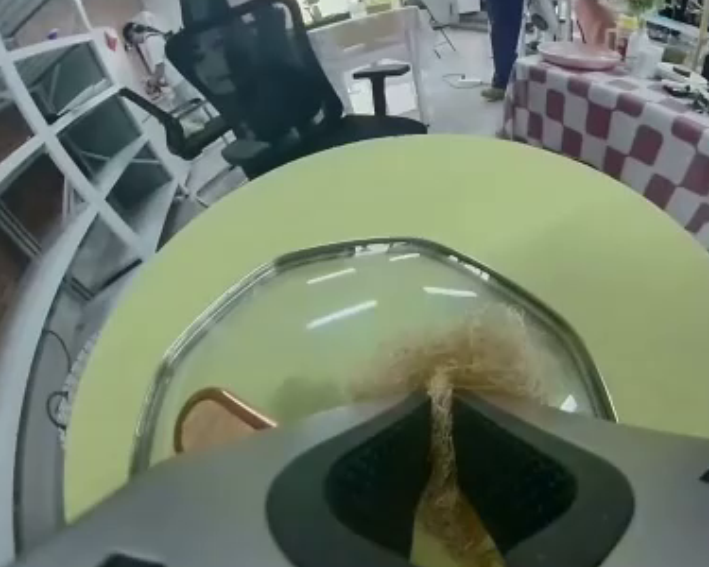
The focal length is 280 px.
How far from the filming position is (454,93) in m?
2.108

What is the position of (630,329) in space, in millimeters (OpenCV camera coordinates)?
(160, 33, 120)

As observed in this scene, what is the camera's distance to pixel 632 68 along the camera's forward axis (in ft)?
1.317

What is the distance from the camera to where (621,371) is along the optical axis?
0.365 ft

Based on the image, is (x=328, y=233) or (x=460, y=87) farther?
(x=460, y=87)

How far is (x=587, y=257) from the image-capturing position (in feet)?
0.512

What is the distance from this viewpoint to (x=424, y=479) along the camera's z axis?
0.099m

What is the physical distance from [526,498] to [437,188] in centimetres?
24.2

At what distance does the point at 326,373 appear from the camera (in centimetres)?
18.1

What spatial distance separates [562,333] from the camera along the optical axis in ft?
0.431

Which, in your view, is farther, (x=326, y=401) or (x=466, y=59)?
(x=466, y=59)

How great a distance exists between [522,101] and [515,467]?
0.920 m

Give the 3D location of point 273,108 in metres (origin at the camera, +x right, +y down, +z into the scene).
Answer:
(-0.329, -0.629, 0.971)

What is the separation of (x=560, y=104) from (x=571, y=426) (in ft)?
2.692

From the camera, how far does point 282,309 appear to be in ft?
0.725

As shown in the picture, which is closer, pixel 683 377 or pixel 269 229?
pixel 683 377

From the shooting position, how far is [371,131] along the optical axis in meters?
0.955

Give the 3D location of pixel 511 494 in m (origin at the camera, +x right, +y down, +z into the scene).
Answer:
(0.042, 0.066, 0.068)

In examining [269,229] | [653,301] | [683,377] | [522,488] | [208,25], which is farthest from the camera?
[208,25]

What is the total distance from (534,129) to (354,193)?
2.409ft

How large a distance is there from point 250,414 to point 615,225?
0.260 m

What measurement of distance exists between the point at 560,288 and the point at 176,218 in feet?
8.557

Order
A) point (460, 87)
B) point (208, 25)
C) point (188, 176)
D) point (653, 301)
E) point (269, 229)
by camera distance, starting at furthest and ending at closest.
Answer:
point (188, 176), point (460, 87), point (208, 25), point (269, 229), point (653, 301)
